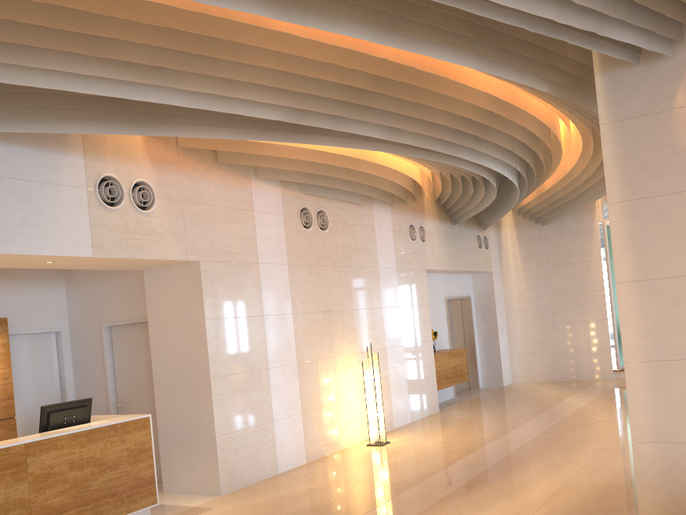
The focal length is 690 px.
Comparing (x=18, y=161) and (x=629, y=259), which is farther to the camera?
(x=18, y=161)

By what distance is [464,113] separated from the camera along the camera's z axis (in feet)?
23.5

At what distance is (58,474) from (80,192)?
2.53 meters

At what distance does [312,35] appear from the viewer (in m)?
5.38

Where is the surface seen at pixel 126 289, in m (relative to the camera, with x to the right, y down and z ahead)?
(-2.67, 0.41, 8.67)

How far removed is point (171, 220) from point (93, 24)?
3075 mm

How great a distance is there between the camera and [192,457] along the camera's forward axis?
7.75 m

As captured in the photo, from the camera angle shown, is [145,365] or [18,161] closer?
[18,161]

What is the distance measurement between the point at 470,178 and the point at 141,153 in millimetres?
5075

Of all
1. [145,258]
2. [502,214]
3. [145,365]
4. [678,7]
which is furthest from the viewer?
[502,214]

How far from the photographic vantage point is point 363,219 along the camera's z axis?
1092 cm

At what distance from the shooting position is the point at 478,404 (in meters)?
12.8

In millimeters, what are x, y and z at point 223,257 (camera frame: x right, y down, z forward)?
(-1377, 9, 8078)

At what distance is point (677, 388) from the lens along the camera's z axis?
5.08m

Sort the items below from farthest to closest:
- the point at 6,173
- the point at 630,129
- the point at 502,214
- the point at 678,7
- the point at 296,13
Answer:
1. the point at 502,214
2. the point at 6,173
3. the point at 630,129
4. the point at 678,7
5. the point at 296,13

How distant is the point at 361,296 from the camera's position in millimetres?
10588

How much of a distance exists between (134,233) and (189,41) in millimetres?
2588

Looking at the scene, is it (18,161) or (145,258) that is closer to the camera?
(18,161)

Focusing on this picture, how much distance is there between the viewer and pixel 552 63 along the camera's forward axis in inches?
222

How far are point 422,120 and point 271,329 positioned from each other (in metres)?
3.23

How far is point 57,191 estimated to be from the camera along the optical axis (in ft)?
20.9

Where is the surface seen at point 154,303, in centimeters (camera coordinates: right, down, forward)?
(-218, 54, 812)

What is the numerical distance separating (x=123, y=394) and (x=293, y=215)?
317cm
